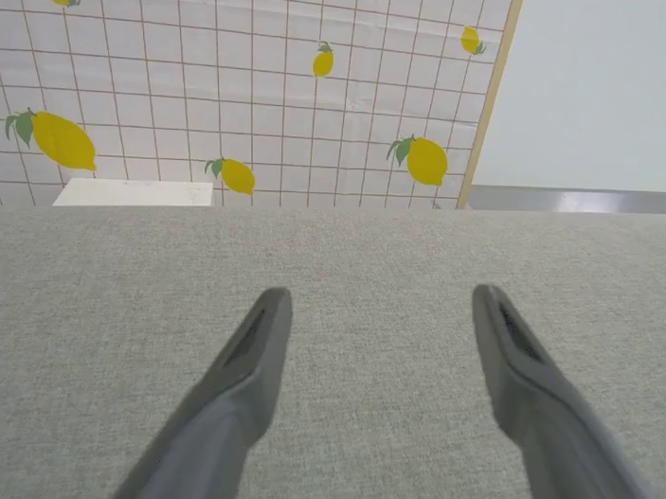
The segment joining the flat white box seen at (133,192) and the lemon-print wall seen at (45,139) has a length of 14.9 centimetres.
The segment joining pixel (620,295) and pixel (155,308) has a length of 25.5 centimetres.
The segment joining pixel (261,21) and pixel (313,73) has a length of 10.5 centimetres.
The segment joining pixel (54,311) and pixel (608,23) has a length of 113.6 centimetres.
